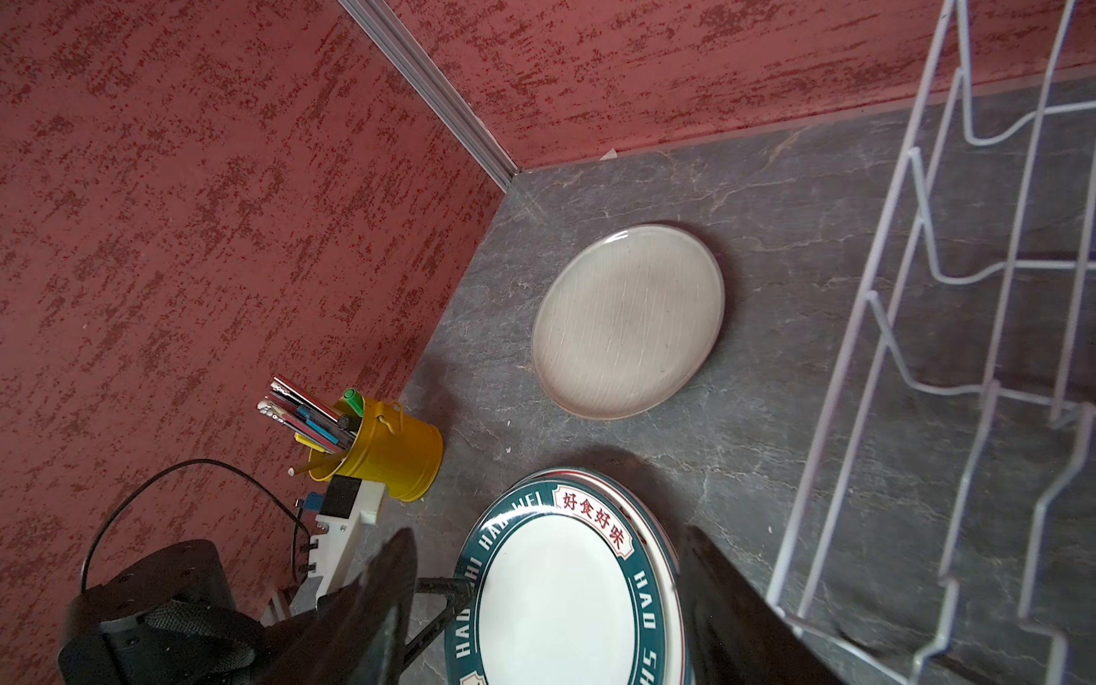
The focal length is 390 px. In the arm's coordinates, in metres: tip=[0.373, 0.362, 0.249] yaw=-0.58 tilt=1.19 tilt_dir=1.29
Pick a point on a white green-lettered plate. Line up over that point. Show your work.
White green-lettered plate: at (565, 617)
Spot straight below the gripper: (758, 608)
Error right in the image ≈ -0.137 m
Error up in the image ≈ -0.003 m
Image right, in the arm's axes = (cos(yaw), sin(yaw)) = (cos(-0.58), sin(-0.58)) = (0.836, -0.548)
Image up, in the arm's axes = (-sin(yaw), cos(yaw)) = (0.548, 0.836)
Move = error right * image right + error up * image up = -0.137 * (0.836, -0.548) + (-0.003) * (0.548, 0.836) = (-0.116, 0.073) m
Target = tip + move = (0.373, 0.362) + (-0.116, 0.073) = (0.257, 0.435) m
Distance to move = sqrt((-0.116)^2 + 0.073^2) = 0.137 m
Lined up already (within 0.02 m)? 0.137 >= 0.02, so no
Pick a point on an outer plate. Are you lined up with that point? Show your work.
Outer plate: at (629, 317)
Spot straight below the gripper: (758, 608)
Error right in the image ≈ -0.048 m
Error up in the image ≈ 0.232 m
Image right, in the arm's axes = (cos(yaw), sin(yaw)) = (cos(-0.58), sin(-0.58)) = (0.836, -0.548)
Image up, in the arm's axes = (-sin(yaw), cos(yaw)) = (0.548, 0.836)
Move = error right * image right + error up * image up = -0.048 * (0.836, -0.548) + 0.232 * (0.548, 0.836) = (0.087, 0.220) m
Target = tip + move = (0.373, 0.362) + (0.087, 0.220) = (0.460, 0.582) m
Distance to move = sqrt(0.087^2 + 0.220^2) = 0.237 m
Lined up (within 0.02 m)? 0.237 >= 0.02, so no
